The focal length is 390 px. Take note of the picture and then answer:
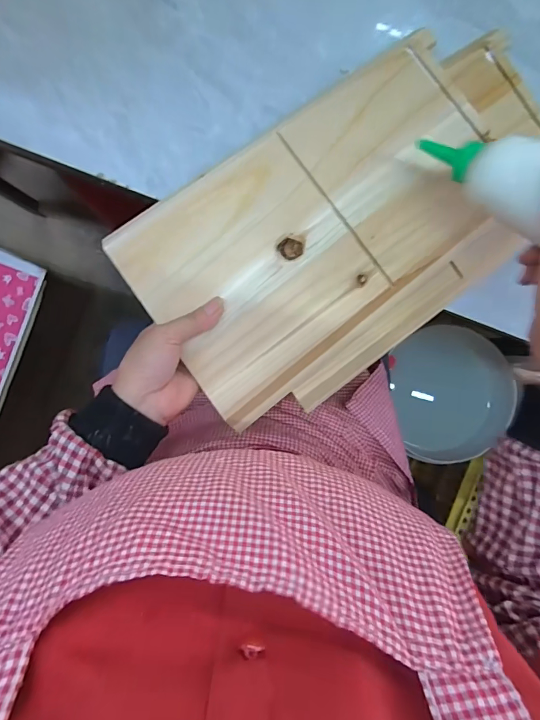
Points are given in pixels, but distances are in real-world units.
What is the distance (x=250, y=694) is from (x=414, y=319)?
0.34 meters

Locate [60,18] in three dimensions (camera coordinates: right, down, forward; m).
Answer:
(-0.219, -0.355, 0.411)

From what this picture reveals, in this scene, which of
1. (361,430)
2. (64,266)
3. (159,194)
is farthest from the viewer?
(64,266)

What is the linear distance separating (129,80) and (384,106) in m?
0.26

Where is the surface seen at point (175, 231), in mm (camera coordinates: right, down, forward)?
(-91, -124, 379)

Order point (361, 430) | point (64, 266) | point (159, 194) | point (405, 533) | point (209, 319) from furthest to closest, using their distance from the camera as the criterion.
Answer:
point (64, 266), point (361, 430), point (159, 194), point (209, 319), point (405, 533)

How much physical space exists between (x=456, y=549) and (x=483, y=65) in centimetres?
44.0

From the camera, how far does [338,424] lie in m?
0.49

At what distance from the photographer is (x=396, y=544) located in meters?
0.21

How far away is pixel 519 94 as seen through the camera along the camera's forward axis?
0.39m

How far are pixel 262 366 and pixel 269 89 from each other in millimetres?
291

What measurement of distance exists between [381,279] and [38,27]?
44.1 cm

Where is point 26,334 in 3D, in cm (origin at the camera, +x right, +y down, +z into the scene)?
(-43.2, -4.5, 70.0)

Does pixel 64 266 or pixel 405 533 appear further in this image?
pixel 64 266

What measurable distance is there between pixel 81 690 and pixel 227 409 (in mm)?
246

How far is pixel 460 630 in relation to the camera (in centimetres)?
17.3

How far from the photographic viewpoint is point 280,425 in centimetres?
44.7

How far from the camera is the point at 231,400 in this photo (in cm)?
37.5

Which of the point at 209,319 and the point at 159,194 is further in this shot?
the point at 159,194

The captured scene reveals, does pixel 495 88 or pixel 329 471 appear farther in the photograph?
pixel 495 88

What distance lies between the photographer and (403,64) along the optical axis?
37.3 centimetres

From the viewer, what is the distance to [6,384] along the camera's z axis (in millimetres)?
695

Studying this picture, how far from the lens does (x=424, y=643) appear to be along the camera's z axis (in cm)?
16.5
